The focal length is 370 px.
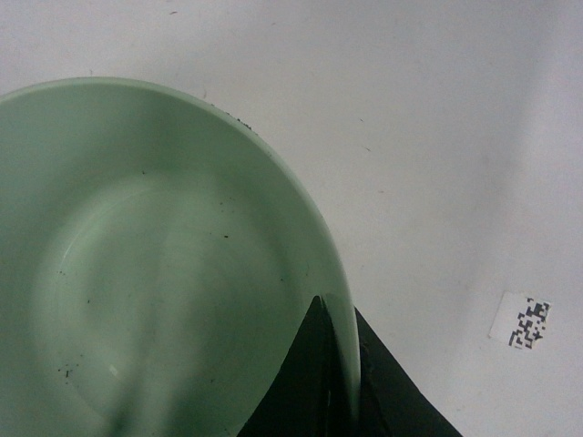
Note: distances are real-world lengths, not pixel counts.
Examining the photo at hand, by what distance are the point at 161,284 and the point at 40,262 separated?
1.53 inches

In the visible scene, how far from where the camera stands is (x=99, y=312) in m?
0.121

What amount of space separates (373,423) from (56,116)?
0.100 m

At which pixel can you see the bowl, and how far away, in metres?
(165, 274), 0.120 metres

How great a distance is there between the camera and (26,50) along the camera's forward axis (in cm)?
13.3

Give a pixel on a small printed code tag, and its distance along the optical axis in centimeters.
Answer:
[526, 320], 12.7 centimeters

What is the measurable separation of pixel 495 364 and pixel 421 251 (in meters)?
0.046

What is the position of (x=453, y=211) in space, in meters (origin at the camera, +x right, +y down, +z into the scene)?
(0.055, -0.005, 0.131)

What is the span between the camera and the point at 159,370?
0.394 feet

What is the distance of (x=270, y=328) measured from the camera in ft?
0.379

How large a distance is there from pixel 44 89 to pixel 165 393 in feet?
0.311

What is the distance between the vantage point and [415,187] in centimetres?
13.1

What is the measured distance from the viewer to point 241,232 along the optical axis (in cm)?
11.7

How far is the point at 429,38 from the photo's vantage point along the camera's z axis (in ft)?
0.456

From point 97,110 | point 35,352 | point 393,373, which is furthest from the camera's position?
point 35,352

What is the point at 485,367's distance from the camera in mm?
125

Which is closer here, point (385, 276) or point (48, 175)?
point (48, 175)

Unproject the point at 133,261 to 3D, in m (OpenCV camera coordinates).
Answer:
(-0.055, 0.012, 0.121)
